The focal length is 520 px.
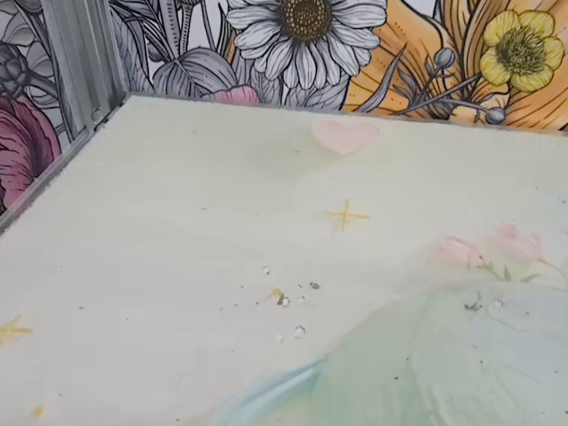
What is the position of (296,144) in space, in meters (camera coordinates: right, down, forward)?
(0.009, -0.046, 0.398)

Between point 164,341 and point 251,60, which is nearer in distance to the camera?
point 164,341

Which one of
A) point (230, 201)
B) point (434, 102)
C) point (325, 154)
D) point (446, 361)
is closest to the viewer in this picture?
point (446, 361)

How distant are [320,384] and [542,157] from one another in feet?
0.809

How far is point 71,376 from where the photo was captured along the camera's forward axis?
0.781 ft

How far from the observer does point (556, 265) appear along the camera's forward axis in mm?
291

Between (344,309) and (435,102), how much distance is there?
0.818 feet

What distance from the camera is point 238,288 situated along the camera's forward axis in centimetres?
28.2

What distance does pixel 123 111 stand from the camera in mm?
445

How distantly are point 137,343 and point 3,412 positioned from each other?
0.064 metres

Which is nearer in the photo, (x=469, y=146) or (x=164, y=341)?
(x=164, y=341)

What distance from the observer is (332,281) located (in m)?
0.285

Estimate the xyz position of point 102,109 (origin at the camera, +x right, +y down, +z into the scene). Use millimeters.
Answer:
(-172, -88, 501)

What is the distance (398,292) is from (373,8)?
240 mm

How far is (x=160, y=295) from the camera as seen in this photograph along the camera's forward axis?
0.279 metres

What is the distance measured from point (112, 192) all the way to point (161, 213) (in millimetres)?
44

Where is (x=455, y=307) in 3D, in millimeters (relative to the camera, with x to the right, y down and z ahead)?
(88, 47, 269)

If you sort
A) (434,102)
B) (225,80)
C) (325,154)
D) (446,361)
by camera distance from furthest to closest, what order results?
(225,80), (434,102), (325,154), (446,361)

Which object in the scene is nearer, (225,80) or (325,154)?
(325,154)

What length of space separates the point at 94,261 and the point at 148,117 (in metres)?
0.166

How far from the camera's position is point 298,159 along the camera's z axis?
0.382m

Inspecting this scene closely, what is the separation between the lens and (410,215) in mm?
328

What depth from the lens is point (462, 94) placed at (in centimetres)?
44.7
